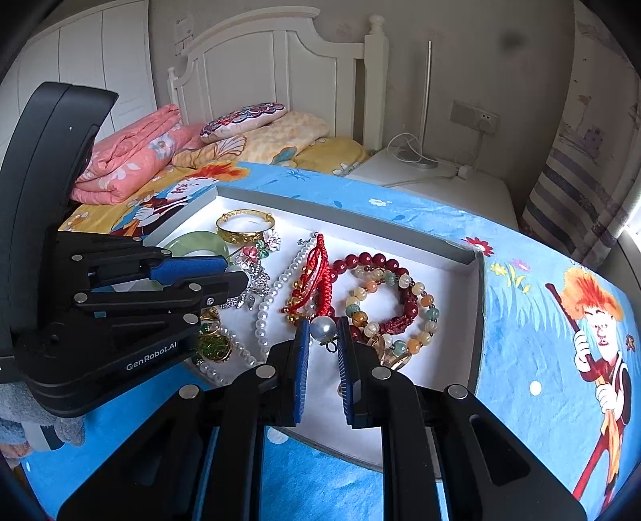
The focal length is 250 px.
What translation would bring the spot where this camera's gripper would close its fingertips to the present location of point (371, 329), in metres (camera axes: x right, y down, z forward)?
(0.028, 0.002, 0.013)

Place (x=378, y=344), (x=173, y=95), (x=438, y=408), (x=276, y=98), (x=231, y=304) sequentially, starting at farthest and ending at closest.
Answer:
(x=173, y=95)
(x=276, y=98)
(x=231, y=304)
(x=378, y=344)
(x=438, y=408)

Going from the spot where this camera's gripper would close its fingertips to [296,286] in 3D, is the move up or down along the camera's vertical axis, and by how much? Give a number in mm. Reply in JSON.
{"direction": "up", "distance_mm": 21}

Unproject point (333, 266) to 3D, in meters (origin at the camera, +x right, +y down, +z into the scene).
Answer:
(0.008, 0.001, 0.196)

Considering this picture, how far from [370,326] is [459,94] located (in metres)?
0.941

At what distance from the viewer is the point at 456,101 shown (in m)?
0.658

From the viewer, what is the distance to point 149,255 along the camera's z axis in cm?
12.8

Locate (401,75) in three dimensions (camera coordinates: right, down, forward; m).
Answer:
(0.299, -0.720, 0.693)

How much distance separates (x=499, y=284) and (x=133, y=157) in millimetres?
1183

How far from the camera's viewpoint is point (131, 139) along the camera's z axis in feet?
2.287

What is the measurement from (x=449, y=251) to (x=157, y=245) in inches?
11.05

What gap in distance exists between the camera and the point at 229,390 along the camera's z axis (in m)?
0.064

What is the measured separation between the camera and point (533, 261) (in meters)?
0.209

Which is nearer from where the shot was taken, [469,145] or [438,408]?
[438,408]

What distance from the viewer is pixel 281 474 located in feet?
0.324

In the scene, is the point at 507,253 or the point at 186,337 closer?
the point at 186,337

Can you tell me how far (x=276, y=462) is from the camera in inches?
4.09

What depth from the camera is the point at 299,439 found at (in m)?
0.094

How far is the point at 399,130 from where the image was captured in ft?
2.785

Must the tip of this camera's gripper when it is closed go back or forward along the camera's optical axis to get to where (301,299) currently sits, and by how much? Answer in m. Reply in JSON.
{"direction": "forward", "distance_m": 0.048}

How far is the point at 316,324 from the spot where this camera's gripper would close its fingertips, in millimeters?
11

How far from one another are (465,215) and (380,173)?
0.477 meters

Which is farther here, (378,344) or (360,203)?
(360,203)

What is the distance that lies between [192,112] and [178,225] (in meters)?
1.625

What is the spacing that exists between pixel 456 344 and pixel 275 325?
0.129 metres

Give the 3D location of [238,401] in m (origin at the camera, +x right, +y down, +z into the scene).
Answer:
(-0.024, 0.039, 0.060)

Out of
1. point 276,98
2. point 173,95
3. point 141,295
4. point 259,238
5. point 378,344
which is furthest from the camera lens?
point 173,95
